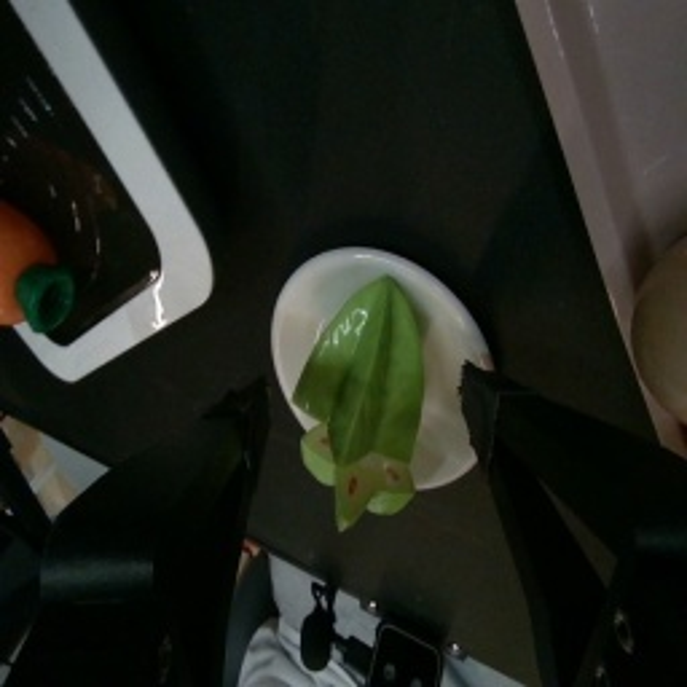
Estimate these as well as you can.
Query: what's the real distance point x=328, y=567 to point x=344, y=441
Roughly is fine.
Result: 0.17 m
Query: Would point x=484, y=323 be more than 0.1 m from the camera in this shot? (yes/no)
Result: Yes
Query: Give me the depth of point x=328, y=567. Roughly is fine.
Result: 0.29 m
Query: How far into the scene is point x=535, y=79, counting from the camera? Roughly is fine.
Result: 0.11 m
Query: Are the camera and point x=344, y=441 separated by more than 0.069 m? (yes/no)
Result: Yes
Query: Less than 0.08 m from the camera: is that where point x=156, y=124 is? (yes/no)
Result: No
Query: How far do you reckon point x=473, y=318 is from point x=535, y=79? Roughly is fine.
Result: 0.06 m
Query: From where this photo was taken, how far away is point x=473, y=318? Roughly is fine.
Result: 0.15 m
